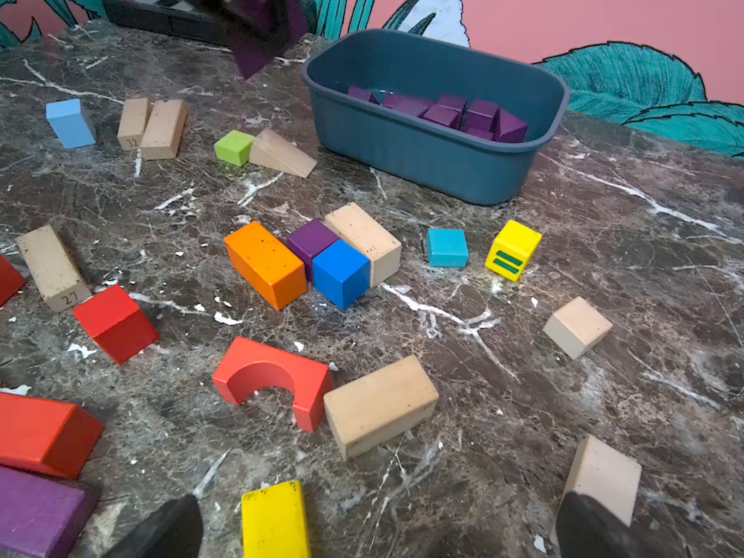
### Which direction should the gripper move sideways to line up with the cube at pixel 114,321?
Left.

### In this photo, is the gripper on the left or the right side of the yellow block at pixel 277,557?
Right.

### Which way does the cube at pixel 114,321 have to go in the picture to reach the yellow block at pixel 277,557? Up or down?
Down.

